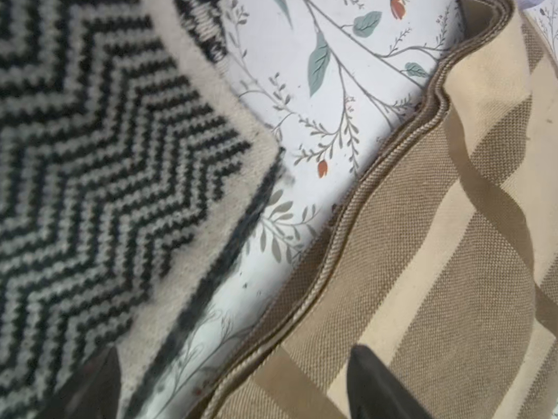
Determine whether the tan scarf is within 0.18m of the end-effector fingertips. No.
